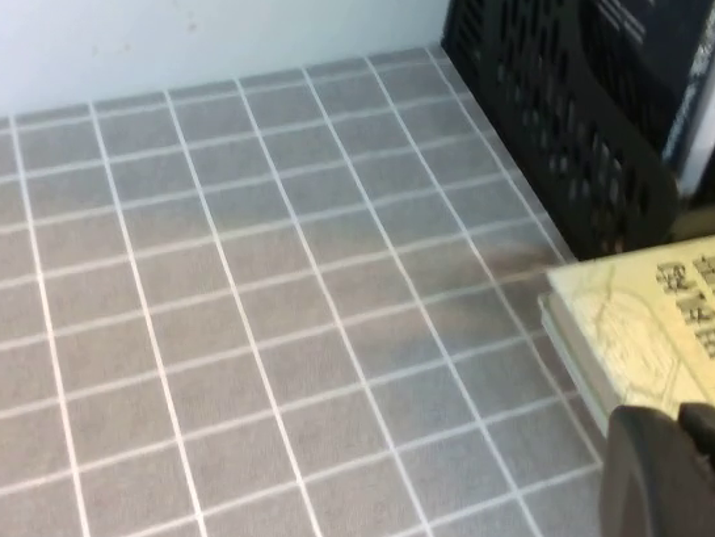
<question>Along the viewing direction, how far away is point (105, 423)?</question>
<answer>Approximately 409mm.</answer>
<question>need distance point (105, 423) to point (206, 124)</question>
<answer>Approximately 238mm.</answer>
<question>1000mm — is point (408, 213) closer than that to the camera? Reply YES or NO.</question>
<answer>YES.</answer>
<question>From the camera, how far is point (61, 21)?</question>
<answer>Approximately 508mm.</answer>
